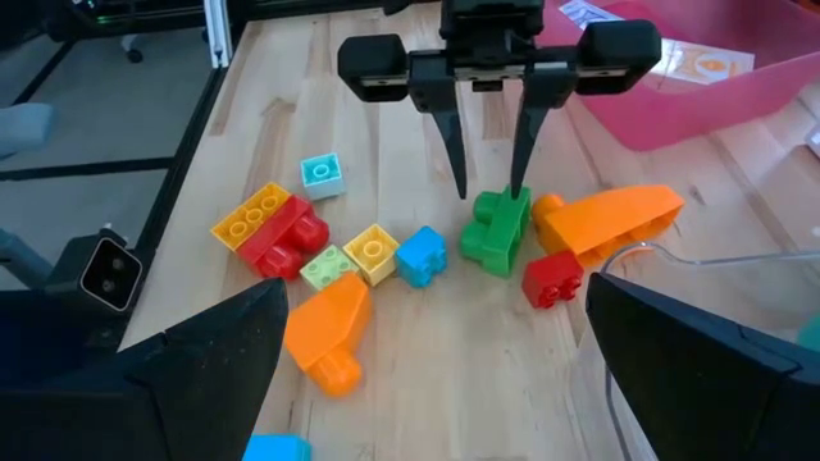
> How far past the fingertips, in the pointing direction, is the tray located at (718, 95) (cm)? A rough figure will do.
25 centimeters more.
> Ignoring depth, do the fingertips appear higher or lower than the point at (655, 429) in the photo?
The fingertips are higher in the photo.
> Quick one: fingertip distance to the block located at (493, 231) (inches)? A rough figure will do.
That's about 8 inches.
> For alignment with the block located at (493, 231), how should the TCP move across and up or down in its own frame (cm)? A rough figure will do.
Shift 5 centimeters to the right and 5 centimeters down.
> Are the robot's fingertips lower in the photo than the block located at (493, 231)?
Yes.
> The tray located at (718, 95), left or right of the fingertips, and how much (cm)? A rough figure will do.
About 24 centimeters to the right, I think.
